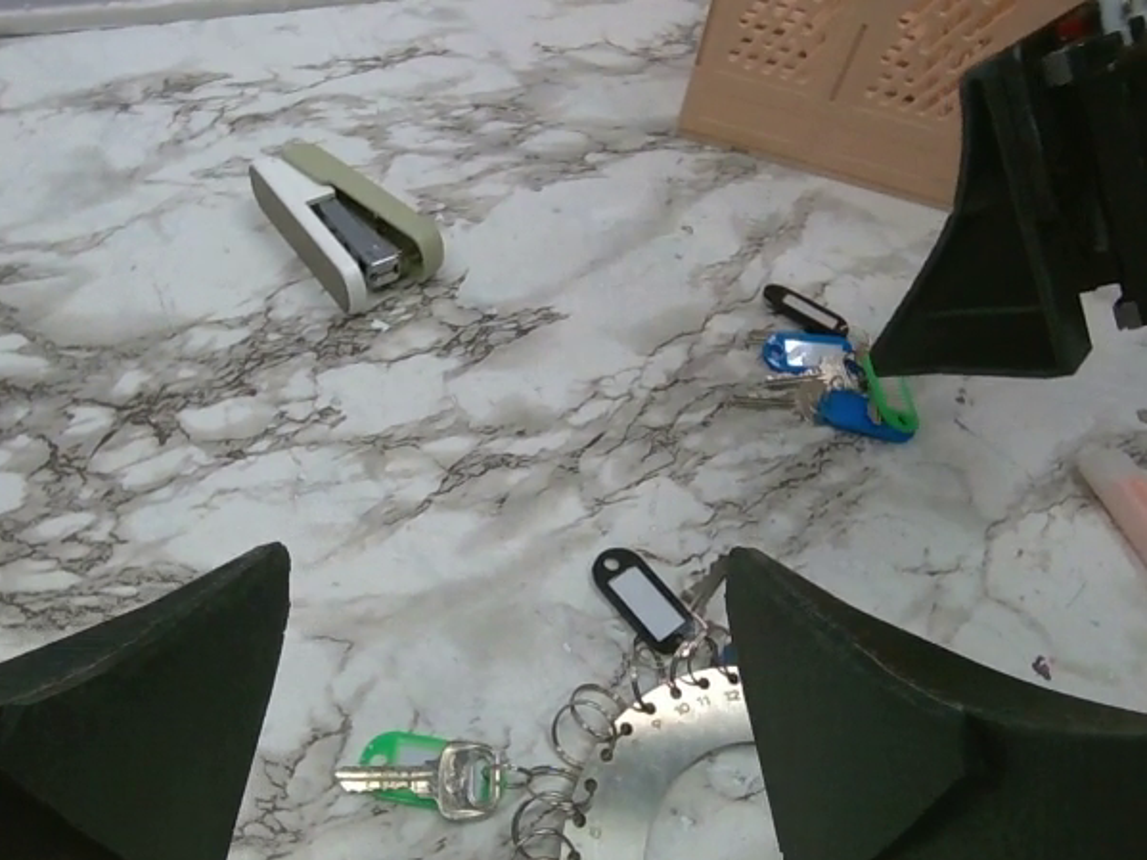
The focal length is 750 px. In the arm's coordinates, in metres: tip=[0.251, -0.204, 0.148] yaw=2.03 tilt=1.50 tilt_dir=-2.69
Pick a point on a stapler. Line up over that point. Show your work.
Stapler: pixel (357, 238)
Going straight down, the gripper lands at: (475, 751)
Offset right in the picture ~ -0.070 m
Offset up in the picture ~ 0.230 m
Picture right, in the arm's axes = (cos(yaw), sin(yaw)) = (cos(2.03), sin(2.03)) = (-0.443, 0.896)
Picture up, in the arm's axes = (-sin(yaw), cos(yaw)) = (-0.896, -0.443)
Move = offset right * picture right + offset up * picture up = -0.070 * (-0.443, 0.896) + 0.230 * (-0.896, -0.443) = (-0.175, -0.165) m
New position = tip + move = (0.251, -0.204) + (-0.175, -0.165) = (0.076, -0.369) m
Distance to move = sqrt((-0.175)**2 + (-0.165)**2) = 0.241 m
Already lined up (within 0.02 m)? 0.241 >= 0.02, so no
